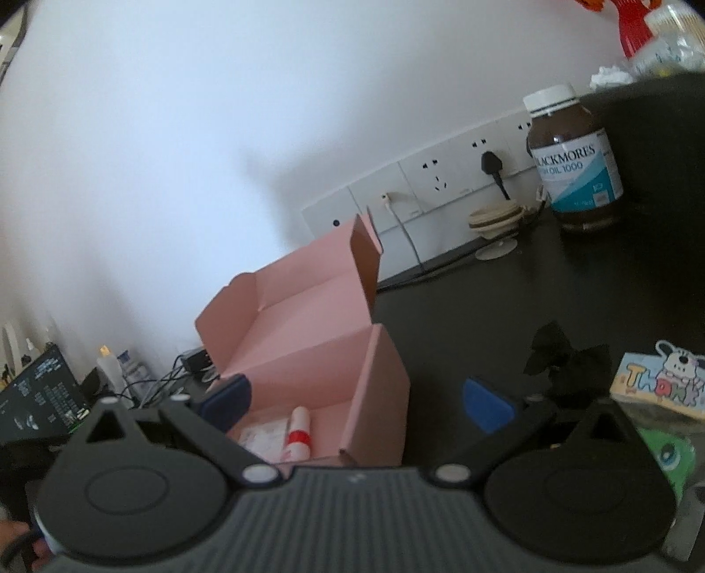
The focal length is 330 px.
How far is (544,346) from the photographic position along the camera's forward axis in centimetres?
15.9

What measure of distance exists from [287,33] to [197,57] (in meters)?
0.171

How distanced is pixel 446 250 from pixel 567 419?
0.435 metres

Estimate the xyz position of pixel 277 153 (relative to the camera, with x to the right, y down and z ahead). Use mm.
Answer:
(-123, -232, 468)

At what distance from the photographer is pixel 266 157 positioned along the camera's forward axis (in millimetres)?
471

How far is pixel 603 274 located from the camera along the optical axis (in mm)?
221

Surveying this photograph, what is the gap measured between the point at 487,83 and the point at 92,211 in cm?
82.1

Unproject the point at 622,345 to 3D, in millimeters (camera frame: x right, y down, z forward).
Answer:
(168, 28, 153)

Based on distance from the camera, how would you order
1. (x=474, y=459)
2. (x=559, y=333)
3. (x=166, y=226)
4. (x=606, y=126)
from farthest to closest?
(x=166, y=226) → (x=606, y=126) → (x=559, y=333) → (x=474, y=459)

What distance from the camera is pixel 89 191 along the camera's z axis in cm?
52.0

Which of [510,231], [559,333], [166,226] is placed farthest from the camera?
[166,226]

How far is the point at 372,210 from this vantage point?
48.2cm

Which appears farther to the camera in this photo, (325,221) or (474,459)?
(325,221)

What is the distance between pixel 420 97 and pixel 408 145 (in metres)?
0.079

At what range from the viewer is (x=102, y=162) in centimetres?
49.3

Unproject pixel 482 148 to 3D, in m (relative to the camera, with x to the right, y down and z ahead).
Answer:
(0.189, -0.227, 0.421)

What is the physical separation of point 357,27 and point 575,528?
571 millimetres

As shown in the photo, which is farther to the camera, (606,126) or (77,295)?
(77,295)

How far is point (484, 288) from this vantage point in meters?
0.318

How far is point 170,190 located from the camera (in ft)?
1.663

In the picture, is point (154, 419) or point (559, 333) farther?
point (559, 333)

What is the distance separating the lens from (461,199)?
455 millimetres

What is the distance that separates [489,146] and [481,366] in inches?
14.11
